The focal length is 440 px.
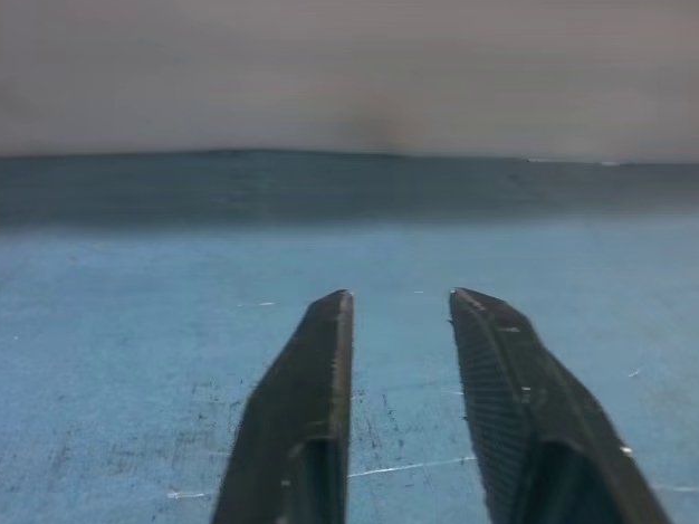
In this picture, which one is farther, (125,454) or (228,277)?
(228,277)

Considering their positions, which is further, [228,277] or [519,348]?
[228,277]

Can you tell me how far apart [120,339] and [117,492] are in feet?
0.306

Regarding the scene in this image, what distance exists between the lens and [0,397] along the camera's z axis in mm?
202

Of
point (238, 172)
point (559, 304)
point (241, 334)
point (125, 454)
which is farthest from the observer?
point (238, 172)

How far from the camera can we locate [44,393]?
20.5 centimetres

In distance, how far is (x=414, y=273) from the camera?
0.319 meters

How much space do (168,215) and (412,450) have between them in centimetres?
28.1

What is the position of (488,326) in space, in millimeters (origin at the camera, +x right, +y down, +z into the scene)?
(25, 11, 78)

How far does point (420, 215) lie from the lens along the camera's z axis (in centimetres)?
40.6

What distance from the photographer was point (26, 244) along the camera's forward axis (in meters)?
0.318

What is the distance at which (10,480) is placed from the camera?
0.554 ft

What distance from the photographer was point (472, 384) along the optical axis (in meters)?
0.085

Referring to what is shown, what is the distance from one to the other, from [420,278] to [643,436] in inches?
6.16

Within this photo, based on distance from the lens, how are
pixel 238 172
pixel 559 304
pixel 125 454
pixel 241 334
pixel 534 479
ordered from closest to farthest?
pixel 534 479
pixel 125 454
pixel 241 334
pixel 559 304
pixel 238 172

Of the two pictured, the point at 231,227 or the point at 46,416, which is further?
the point at 231,227

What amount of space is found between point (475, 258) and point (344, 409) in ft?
0.977

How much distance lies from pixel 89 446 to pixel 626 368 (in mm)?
274

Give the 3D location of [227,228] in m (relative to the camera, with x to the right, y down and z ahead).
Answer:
(-0.098, -0.027, 0.358)

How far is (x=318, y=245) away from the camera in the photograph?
345 mm

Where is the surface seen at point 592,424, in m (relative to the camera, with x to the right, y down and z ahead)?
(0.034, 0.023, 0.061)

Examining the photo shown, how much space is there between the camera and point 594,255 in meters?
0.363

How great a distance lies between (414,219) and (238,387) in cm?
23.4
